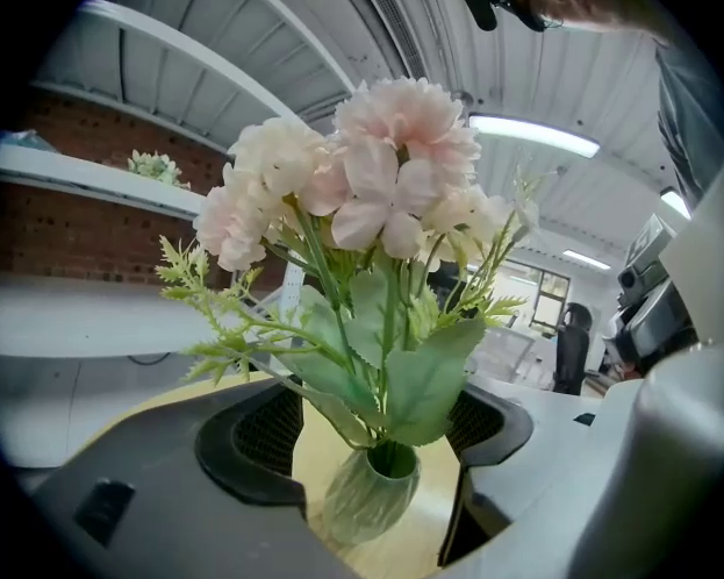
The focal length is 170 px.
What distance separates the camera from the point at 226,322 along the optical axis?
599 millimetres

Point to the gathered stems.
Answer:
(389,326)

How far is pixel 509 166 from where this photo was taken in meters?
1.611

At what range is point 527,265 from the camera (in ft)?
12.307

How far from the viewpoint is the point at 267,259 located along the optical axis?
1240mm

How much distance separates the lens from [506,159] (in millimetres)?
1535

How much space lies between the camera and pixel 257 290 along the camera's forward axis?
1.219 m

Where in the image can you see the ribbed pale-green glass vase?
(367, 498)
